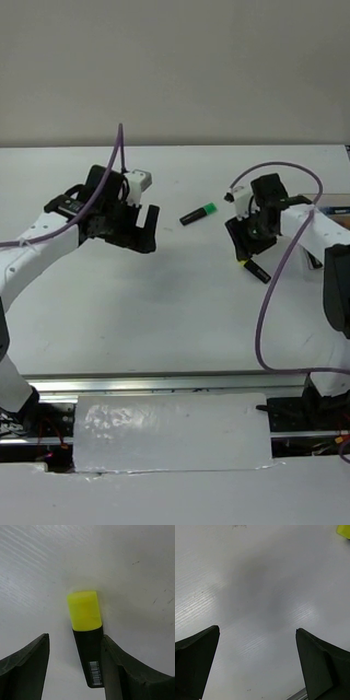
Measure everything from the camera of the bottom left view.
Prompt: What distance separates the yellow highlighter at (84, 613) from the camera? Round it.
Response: 17 centimeters

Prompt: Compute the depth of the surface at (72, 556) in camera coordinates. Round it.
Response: 16 centimeters

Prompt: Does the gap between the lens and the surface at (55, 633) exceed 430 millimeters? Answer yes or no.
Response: no

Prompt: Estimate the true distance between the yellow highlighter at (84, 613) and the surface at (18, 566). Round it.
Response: 7 centimeters

